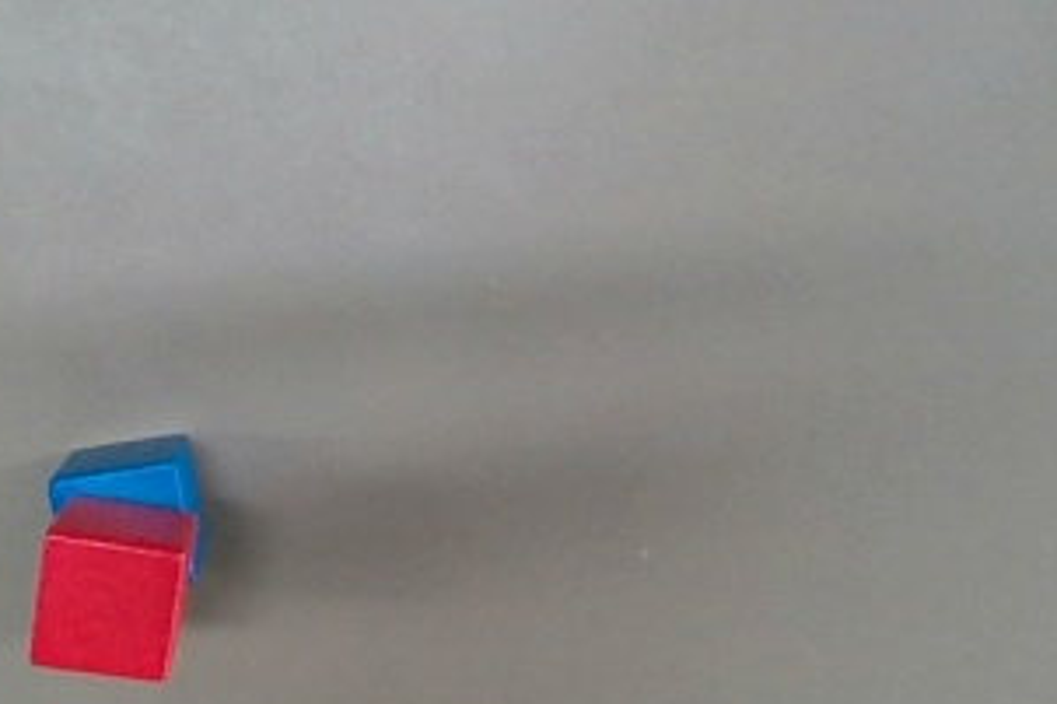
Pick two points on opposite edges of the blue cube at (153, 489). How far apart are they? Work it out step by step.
Physical size ≈ 6.0 cm
Edge pixels: (71, 453), (205, 513)
Size in the image = √((205 − 71)² + (513 − 453)²) = 147 px
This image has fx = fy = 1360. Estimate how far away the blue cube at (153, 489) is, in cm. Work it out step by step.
Distance = focal length × physical size ÷ size in the image = 1360 × 6.0 ÷ 147 = 55.5 cm
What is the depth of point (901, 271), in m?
0.557
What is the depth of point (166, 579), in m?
0.465
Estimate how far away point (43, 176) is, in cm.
54.2
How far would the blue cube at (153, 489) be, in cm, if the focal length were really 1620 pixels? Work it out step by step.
Distance = focal length × physical size ÷ size in the image = 1620 × 6.0 ÷ 147 = 66.1 cm
